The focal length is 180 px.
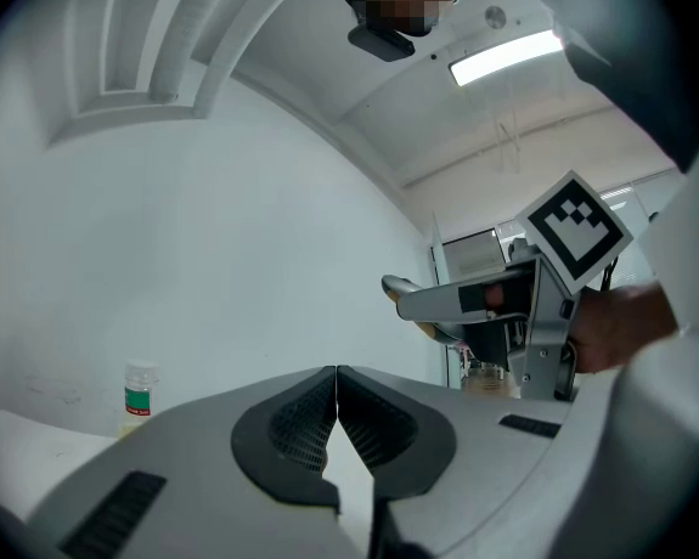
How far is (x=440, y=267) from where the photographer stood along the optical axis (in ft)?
7.718

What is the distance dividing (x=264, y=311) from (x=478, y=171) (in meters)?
3.179

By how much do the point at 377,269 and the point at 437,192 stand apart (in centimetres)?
217.6

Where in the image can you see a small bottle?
(137, 391)

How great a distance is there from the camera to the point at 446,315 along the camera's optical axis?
14.0 centimetres

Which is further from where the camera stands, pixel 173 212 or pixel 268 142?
pixel 268 142

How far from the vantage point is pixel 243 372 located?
513mm

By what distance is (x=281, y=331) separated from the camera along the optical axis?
65.9 centimetres

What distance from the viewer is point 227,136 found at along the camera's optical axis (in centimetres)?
60.6

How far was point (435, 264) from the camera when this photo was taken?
255.6 centimetres

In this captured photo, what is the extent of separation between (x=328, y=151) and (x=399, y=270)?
112.8cm

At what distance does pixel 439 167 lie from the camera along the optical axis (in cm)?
242.5

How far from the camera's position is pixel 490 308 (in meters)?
0.118

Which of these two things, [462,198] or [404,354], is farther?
[462,198]

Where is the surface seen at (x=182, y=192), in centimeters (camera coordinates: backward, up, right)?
(-45.5, 30.3, -56.8)

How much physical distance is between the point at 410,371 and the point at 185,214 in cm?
170.2

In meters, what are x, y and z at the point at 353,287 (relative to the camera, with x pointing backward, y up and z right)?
(-1.053, -0.045, 0.021)

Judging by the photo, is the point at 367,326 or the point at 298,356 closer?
the point at 298,356
